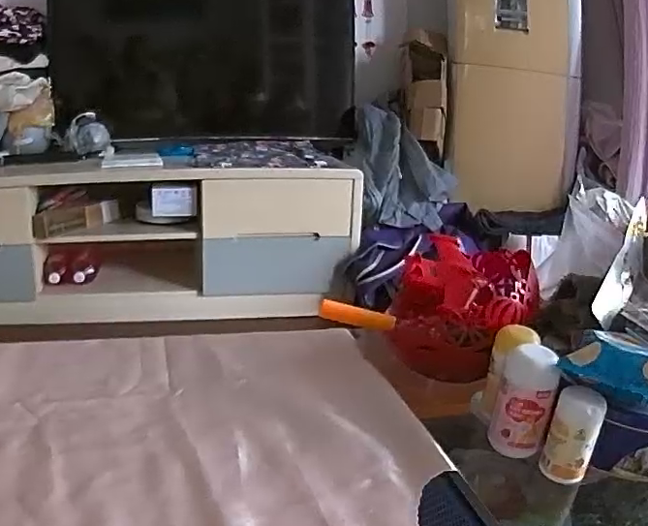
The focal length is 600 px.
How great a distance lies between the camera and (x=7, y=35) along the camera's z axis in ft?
5.453

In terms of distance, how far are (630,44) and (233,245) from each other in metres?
1.435

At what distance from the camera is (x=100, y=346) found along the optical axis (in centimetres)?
70.5

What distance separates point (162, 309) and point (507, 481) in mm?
1395

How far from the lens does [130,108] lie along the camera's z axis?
1.902 m

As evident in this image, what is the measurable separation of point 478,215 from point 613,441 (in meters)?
1.407

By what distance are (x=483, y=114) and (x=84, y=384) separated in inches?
67.43

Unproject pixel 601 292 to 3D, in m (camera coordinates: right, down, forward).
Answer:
(0.316, 0.025, 0.621)

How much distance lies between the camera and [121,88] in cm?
187.4

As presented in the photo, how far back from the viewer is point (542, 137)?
190.8 cm

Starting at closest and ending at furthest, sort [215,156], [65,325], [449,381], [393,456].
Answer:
[393,456], [449,381], [65,325], [215,156]

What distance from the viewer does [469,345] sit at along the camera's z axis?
0.635 metres

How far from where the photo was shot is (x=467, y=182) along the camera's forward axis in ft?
6.600

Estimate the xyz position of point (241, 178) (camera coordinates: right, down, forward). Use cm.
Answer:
(-23.0, -24.2, 169.0)

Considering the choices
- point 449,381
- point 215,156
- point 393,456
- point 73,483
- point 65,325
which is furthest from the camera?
point 215,156

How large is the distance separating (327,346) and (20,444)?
1.291 feet

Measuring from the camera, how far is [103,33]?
1811 mm

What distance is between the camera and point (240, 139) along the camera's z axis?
2048mm

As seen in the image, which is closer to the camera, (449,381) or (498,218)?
(449,381)

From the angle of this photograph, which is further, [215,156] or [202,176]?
[215,156]

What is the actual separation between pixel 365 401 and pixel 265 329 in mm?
1164

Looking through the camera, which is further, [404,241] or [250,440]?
[404,241]

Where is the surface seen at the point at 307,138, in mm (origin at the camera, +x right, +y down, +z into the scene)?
(-48, -447, 2119)
